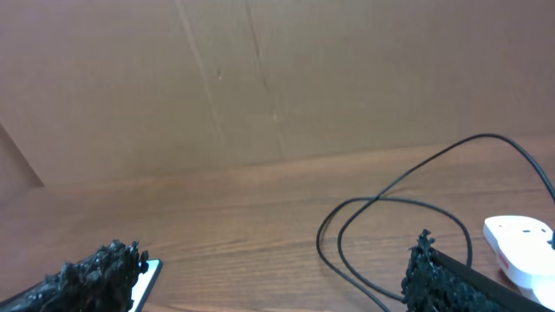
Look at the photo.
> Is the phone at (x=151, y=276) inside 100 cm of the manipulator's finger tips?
Yes.
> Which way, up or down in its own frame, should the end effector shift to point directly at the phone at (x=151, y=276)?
Down.
